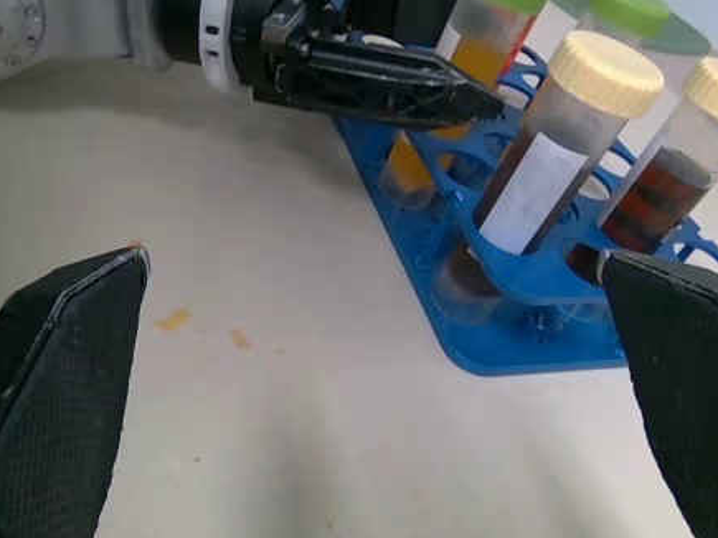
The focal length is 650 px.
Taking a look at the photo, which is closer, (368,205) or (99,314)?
(99,314)

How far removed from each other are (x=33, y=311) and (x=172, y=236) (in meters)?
0.182

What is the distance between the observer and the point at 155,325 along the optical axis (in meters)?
0.216

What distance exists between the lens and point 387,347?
0.245 m

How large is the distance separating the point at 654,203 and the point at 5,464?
252 mm

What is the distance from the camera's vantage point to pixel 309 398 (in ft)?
0.710

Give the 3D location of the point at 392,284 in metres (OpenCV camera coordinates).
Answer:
(0.013, 0.006, 0.270)

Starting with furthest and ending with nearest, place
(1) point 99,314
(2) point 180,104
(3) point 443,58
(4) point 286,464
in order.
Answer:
(2) point 180,104 > (3) point 443,58 > (4) point 286,464 > (1) point 99,314

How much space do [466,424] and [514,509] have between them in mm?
31

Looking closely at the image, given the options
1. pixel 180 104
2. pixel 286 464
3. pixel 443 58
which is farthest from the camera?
pixel 180 104

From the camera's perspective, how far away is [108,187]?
0.253 meters

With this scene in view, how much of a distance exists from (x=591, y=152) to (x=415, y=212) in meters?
0.092

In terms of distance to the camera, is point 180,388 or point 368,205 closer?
point 180,388

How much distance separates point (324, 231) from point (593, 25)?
0.144 meters

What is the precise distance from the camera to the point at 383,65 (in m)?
0.243

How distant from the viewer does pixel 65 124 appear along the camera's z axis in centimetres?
27.0

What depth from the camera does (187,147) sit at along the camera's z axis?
288 millimetres

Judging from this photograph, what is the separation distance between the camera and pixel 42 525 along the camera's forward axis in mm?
64

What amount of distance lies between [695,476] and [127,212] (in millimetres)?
216

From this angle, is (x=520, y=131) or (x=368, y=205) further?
(x=368, y=205)

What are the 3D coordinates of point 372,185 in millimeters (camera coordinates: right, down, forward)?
(6, -40, 309)

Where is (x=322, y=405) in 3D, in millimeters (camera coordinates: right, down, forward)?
(-12, 45, 216)

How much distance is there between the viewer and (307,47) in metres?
0.243
